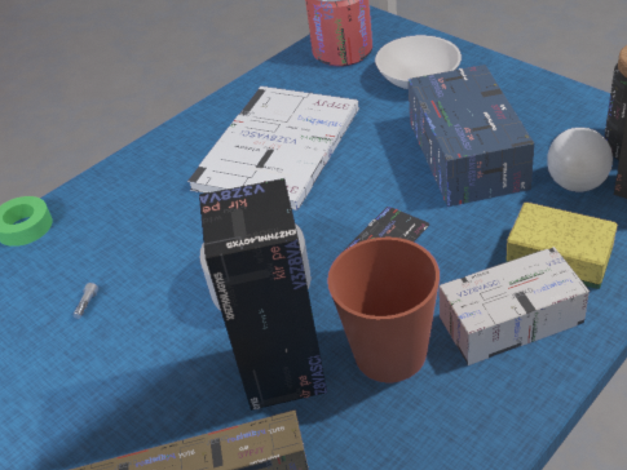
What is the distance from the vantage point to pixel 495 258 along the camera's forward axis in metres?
0.790

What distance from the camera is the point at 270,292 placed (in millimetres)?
608

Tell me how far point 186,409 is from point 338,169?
33.1 cm

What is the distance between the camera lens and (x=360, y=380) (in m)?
0.708

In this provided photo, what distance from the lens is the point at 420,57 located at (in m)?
1.050

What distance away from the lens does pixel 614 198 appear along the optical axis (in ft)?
2.724

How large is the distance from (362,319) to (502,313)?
0.436 feet

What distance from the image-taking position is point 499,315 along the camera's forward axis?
2.239ft

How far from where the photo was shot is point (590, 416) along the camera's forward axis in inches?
63.89

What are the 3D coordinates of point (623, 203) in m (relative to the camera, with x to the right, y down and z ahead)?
(0.321, -0.032, 0.823)

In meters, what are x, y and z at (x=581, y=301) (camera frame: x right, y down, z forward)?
(0.232, 0.058, 0.695)

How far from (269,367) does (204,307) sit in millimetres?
148

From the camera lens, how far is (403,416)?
26.61 inches

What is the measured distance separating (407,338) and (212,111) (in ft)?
1.599

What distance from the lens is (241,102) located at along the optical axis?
103.7 cm

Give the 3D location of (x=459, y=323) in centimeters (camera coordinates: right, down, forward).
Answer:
(12.4, 7.5, 68.9)
